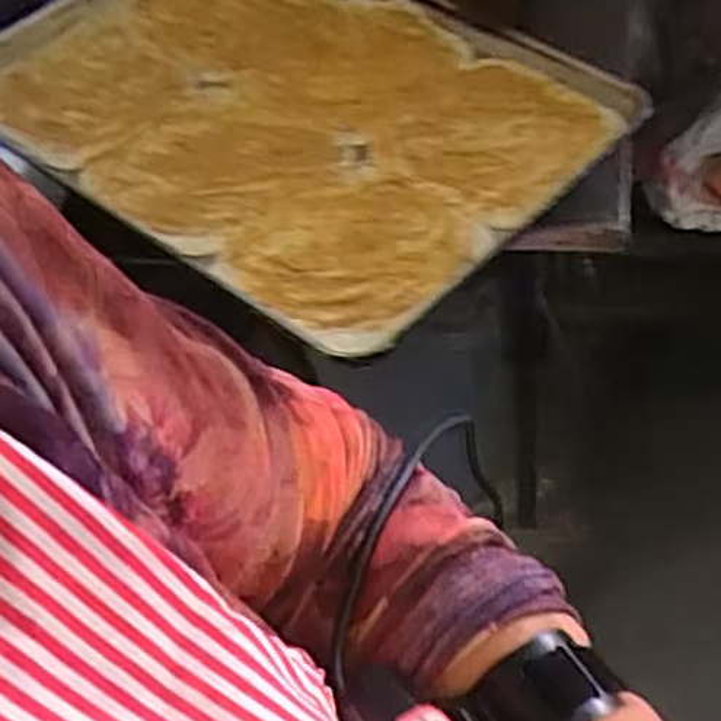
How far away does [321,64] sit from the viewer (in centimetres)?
96.3

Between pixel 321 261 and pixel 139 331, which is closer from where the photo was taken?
pixel 139 331

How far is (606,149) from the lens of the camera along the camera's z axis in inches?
31.60

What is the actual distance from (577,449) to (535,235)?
788mm

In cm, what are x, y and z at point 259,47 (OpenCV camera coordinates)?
(-9.4, -31.1, 99.0)

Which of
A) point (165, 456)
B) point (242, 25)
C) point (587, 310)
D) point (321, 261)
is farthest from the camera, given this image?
point (587, 310)

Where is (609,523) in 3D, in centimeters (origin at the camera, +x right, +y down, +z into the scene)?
(42.7, 27.8, 148.5)

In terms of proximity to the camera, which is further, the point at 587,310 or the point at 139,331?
the point at 587,310

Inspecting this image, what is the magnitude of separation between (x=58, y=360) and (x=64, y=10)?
930mm

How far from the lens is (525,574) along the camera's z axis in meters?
0.309

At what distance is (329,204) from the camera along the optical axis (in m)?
0.828

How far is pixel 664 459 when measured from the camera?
1.538m

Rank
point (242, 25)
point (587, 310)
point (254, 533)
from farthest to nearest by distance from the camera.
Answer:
1. point (587, 310)
2. point (242, 25)
3. point (254, 533)

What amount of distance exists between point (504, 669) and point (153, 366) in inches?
5.78

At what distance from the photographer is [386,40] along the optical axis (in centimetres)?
97.0

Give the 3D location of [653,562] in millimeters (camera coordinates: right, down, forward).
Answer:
(493, 339, 1439)

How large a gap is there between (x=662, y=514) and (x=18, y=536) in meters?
1.444

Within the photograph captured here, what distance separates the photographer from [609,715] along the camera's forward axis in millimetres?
272

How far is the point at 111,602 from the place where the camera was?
0.651 ft

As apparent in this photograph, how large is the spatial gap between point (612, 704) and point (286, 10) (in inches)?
35.52

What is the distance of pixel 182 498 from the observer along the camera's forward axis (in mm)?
259

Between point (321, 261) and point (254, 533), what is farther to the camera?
point (321, 261)

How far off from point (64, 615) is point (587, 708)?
168 mm
